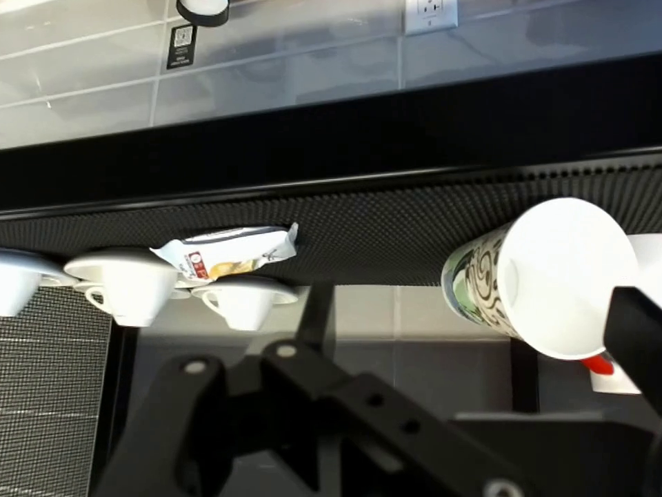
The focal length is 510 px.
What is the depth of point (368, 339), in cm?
59.1
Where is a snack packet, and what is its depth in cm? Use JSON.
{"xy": [232, 252], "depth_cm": 35.2}
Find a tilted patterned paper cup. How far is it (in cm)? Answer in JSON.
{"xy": [473, 283], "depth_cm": 30.7}
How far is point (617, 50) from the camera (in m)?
0.577
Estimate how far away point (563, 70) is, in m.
0.244
